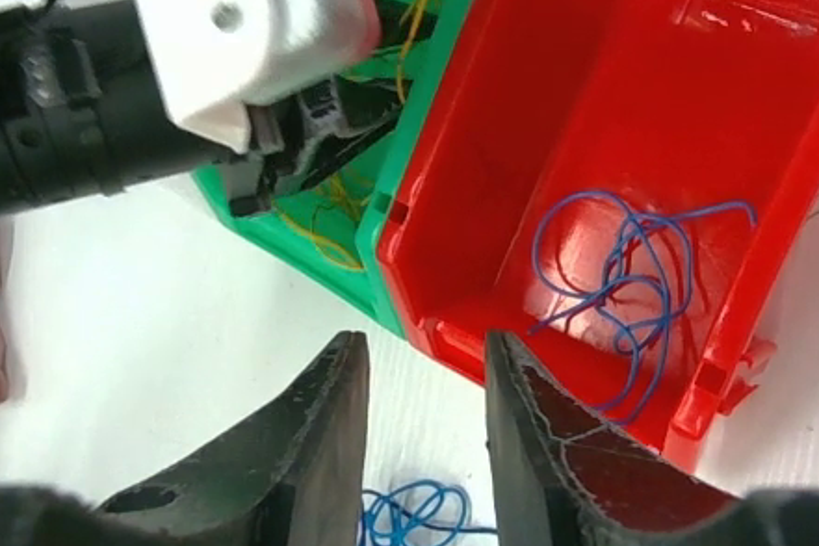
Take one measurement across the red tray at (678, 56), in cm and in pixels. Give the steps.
True span ~ 11.7 cm
Opposite edges: (453, 53), (814, 202)
Span in pixels = sqrt((814 - 453)**2 + (202 - 53)**2) = 391 px
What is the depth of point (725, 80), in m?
0.288
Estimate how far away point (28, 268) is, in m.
0.530
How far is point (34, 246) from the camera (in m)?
0.527
